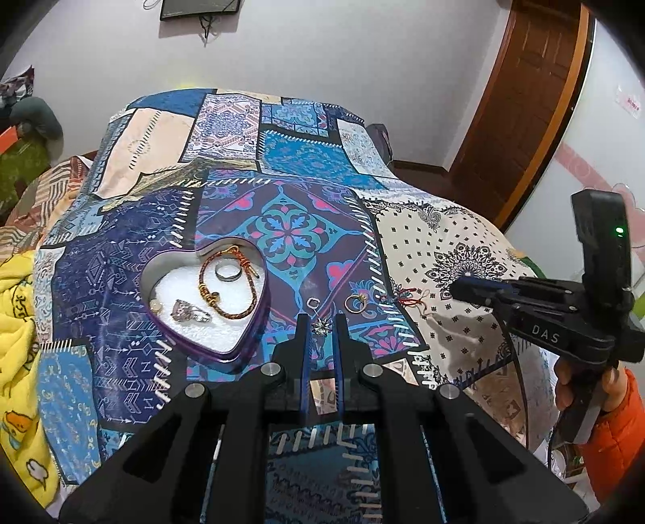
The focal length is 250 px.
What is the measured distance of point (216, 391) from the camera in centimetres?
6.7

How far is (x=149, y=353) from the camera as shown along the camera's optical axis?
139mm

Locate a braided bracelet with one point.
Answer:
(230, 284)

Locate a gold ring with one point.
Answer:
[357, 302]

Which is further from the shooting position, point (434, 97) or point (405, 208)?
point (434, 97)

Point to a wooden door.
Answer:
[528,93]

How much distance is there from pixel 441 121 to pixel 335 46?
3.580 ft

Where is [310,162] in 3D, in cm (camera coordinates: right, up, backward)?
(-3.0, 21.7, -52.3)

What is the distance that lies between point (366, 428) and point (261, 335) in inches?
4.12

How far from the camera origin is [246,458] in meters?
0.042

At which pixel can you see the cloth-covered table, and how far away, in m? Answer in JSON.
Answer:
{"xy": [464, 226], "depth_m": 0.319}

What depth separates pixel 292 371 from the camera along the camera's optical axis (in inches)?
3.16

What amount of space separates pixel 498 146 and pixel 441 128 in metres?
0.512

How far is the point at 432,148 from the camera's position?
6.046ft

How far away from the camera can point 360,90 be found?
128.7cm

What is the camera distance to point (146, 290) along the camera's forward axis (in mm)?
146

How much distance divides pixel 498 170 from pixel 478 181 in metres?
0.227

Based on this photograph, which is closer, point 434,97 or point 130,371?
point 130,371

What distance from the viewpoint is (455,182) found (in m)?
1.918

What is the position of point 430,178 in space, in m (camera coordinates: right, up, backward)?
(0.932, 0.705, -1.935)

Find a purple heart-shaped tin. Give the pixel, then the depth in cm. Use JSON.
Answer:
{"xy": [236, 353], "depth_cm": 13.5}

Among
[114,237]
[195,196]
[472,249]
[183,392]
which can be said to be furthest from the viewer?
[472,249]

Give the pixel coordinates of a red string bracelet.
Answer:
(403, 299)
